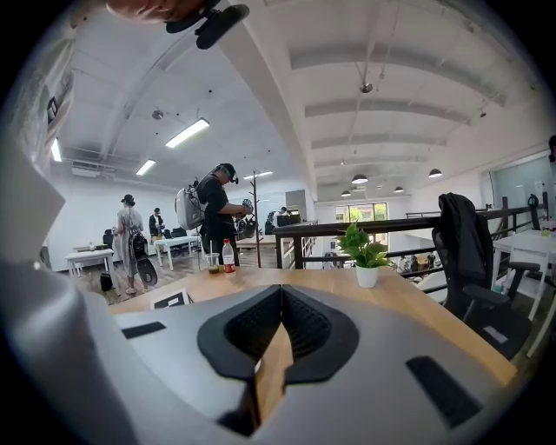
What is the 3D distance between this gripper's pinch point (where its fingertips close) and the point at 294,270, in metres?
0.720

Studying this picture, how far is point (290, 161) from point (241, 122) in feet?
9.900

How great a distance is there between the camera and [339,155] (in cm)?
466.2

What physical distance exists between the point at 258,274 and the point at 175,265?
3.854 m

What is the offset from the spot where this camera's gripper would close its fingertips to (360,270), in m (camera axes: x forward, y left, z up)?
(0.378, -0.343, -0.156)

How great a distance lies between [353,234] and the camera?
0.521m

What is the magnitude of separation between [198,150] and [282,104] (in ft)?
13.870

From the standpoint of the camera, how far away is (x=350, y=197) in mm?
6757

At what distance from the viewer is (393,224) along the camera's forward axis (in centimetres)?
73.1

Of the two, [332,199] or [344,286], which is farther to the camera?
[332,199]

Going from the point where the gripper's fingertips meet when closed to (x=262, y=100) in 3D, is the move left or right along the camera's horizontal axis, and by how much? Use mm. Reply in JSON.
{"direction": "left", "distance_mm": 150}

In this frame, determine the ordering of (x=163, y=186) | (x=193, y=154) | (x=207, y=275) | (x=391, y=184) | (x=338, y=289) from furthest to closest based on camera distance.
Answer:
(x=391, y=184) → (x=163, y=186) → (x=193, y=154) → (x=207, y=275) → (x=338, y=289)

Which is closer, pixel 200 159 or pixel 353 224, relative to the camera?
pixel 353 224

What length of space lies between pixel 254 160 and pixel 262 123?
7.182ft

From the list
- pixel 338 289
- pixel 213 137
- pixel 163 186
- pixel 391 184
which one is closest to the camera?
pixel 338 289

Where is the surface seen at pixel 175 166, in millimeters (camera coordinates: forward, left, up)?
(4406, 4367, 2290)

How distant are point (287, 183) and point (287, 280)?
5.462 meters

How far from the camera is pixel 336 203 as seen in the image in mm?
7063

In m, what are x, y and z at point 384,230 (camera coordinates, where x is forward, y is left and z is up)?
(0.768, -0.720, -0.067)

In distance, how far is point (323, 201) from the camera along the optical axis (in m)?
7.295

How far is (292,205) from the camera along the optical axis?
566.5 centimetres

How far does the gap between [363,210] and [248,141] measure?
6.672 metres

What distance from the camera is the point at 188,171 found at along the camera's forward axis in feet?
16.960

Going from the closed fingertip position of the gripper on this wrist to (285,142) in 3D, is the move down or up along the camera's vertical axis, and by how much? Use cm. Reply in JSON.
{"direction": "up", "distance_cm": 114.9}

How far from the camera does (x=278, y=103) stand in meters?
0.980

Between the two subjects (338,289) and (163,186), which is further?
(163,186)

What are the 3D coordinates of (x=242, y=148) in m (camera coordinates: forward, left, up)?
(4.128, 1.303, 2.537)
